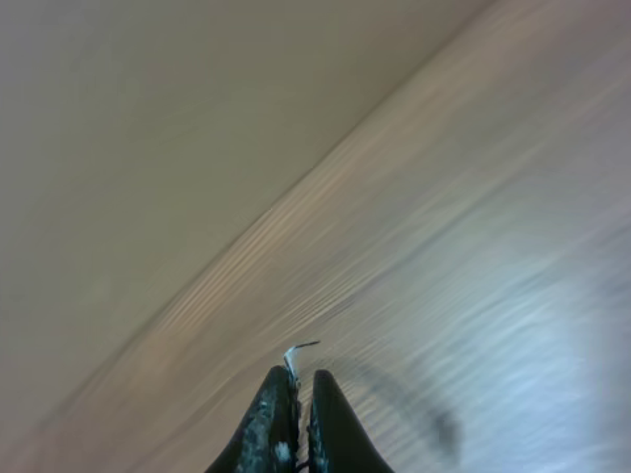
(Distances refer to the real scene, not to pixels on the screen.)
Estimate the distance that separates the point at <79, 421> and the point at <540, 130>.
748 millimetres
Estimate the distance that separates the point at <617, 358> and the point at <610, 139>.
176 millimetres
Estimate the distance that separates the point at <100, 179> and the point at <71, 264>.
132 millimetres
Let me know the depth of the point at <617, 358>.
314 millimetres
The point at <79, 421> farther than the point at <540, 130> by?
275 millimetres
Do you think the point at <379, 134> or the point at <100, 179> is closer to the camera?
the point at <100, 179>
